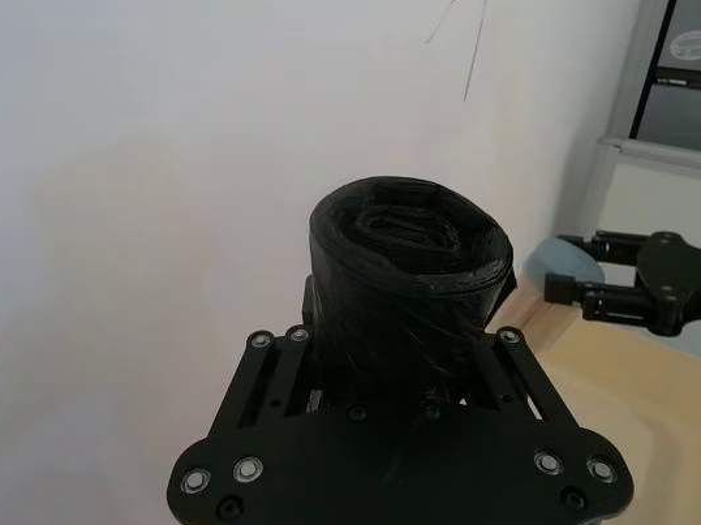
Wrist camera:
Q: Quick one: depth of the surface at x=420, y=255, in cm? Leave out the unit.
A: 13.6
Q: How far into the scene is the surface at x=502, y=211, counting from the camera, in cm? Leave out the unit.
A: 60.0
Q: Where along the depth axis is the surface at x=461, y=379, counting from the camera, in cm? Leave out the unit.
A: 14.4
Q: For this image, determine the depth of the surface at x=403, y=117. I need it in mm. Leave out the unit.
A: 359
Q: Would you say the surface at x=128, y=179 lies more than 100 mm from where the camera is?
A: yes
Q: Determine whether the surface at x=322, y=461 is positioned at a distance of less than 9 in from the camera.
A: yes
